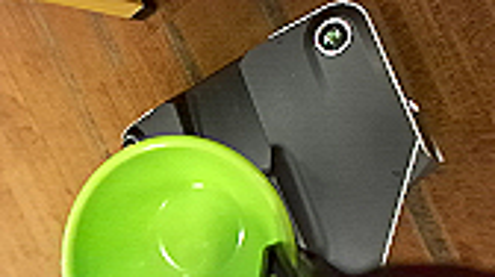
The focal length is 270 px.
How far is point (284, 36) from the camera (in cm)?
45.8
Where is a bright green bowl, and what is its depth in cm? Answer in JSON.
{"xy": [172, 210], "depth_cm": 17.4}
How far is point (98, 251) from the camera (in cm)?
15.5
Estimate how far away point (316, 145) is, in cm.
45.3
